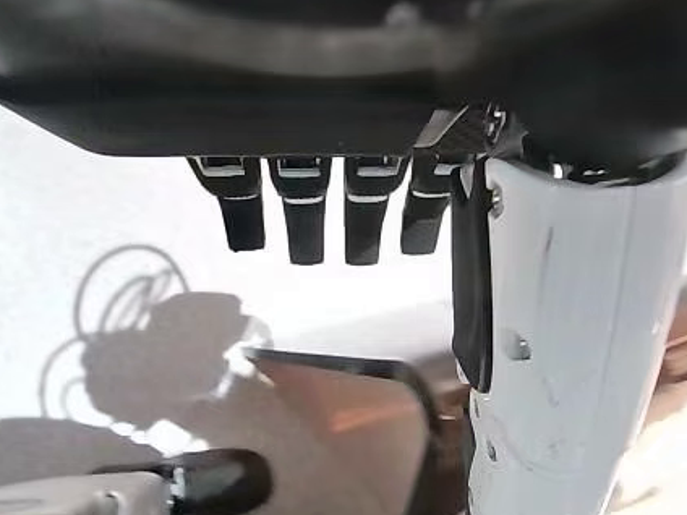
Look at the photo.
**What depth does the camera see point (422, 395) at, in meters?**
~0.237 m.

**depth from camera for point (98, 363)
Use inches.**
~21.0 in.

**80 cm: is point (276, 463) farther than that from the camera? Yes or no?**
No.

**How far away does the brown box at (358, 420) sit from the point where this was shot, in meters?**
~0.612 m.

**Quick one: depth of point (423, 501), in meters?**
~0.239 m.

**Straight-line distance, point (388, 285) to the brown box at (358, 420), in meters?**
~0.175 m.

